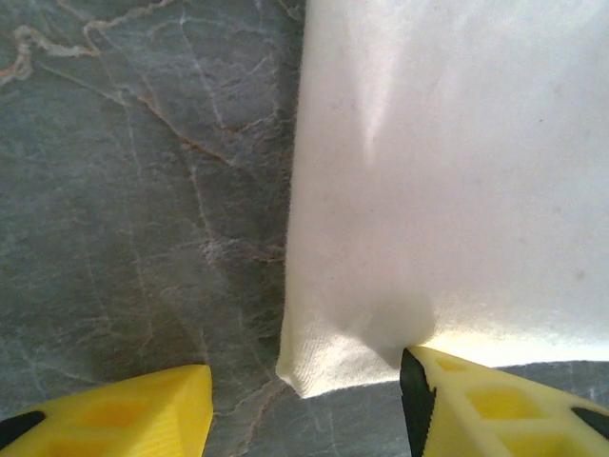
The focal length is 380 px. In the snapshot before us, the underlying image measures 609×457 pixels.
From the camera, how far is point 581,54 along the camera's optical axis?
0.098m

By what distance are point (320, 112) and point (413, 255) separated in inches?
1.75

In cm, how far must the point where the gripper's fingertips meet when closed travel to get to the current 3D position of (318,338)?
0.8

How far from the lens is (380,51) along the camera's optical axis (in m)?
0.087

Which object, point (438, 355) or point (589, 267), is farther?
point (589, 267)

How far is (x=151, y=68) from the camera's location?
0.077 metres

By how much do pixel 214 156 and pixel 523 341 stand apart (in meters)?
0.104

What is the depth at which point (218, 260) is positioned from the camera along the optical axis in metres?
0.088

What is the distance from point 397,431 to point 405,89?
96 millimetres

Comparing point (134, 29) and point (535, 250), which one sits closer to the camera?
point (134, 29)

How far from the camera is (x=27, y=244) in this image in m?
0.077

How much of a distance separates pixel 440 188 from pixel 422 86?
0.026m

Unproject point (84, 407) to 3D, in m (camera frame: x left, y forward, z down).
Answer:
(0.040, 0.068, 0.033)

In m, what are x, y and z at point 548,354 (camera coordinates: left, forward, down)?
(-0.077, 0.115, 0.039)

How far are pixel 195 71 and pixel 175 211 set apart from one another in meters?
0.030

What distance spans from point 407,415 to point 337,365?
0.069 ft

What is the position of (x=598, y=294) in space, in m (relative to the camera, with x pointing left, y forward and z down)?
(-0.093, 0.115, 0.020)

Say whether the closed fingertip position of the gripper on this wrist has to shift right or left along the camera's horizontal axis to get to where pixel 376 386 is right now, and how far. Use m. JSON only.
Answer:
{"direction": "right", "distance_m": 0.020}

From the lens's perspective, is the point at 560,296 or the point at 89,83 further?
the point at 560,296

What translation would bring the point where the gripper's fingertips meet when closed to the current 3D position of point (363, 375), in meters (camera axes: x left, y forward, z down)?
(-0.016, 0.009, 0.005)

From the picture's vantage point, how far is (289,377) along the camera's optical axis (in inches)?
3.83

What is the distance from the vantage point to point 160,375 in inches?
3.17

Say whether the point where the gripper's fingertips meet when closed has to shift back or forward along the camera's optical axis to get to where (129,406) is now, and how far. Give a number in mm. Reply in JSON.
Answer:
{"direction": "back", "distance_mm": 23}

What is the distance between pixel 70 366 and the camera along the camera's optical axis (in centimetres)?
8.4

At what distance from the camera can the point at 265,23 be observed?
80 millimetres
